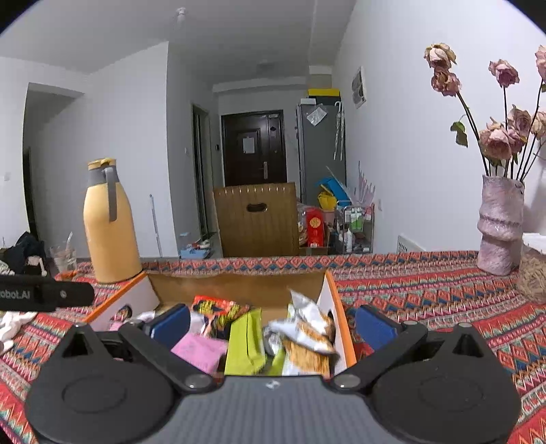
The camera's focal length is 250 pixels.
the spot at pixel [203, 108] depth from viewpoint: 350 centimeters
spatial distance the spot at pixel [351, 107] to the spot at pixel [203, 108]: 242 centimeters
the spot at pixel [315, 203] camera range: 302 centimeters
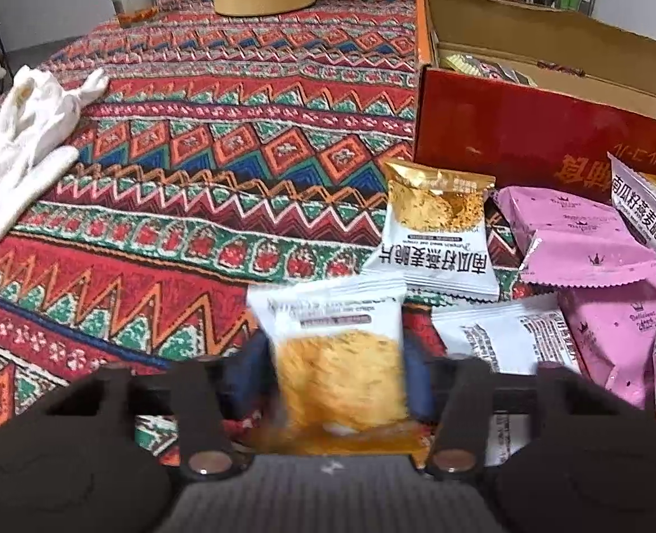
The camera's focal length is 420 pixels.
the spot at pixel [0, 210] depth from viewpoint: 22 centimeters
spatial distance the spot at pixel [364, 0] to the spot at pixel [34, 151]: 46 centimeters
the spot at pixel [22, 345] camera range: 17 centimeters
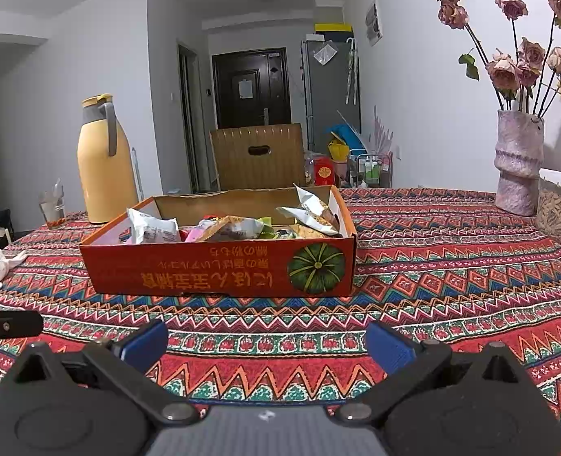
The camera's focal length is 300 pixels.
the spot at pixel [486, 266] depth from viewpoint: 35 centimeters
spatial distance the spot at pixel [322, 17] to the spot at pixel [486, 266]: 393 centimeters
the spot at pixel [257, 119] camera range: 471 centimeters
